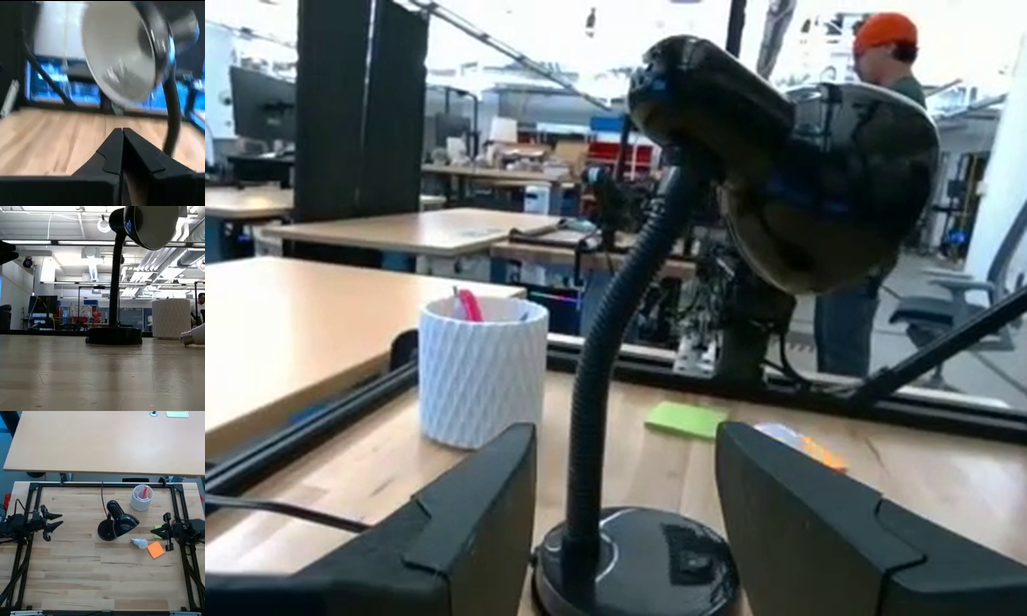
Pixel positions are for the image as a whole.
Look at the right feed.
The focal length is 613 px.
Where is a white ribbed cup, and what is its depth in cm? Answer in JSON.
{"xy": [480, 368], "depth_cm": 51.0}
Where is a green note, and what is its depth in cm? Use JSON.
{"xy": [688, 419], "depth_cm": 64.5}
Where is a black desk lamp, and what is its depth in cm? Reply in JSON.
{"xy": [590, 396], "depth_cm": 33.6}
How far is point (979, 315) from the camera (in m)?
0.652
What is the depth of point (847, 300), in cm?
215.4
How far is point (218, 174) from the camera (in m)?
3.363
